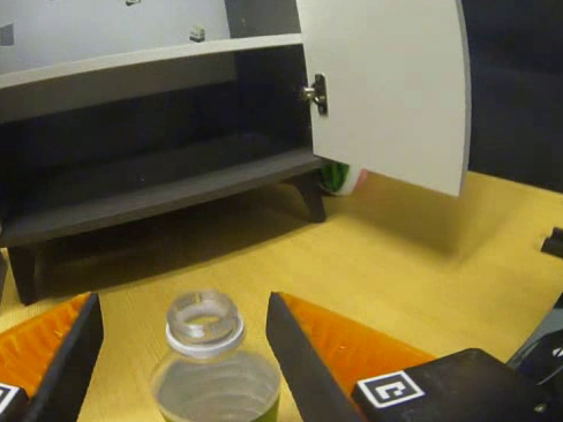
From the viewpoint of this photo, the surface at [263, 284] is 0.488 m away.
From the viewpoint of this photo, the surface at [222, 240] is 0.583 m away.
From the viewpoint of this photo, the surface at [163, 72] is 0.629 m away.
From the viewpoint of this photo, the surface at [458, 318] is 0.395 m away.
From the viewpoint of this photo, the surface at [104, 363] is 0.351 m away.
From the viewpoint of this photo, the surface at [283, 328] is 0.143 m away.
